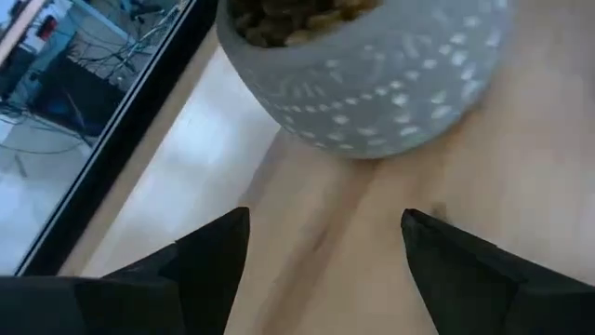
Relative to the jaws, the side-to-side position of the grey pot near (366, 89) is 1.1 cm right.
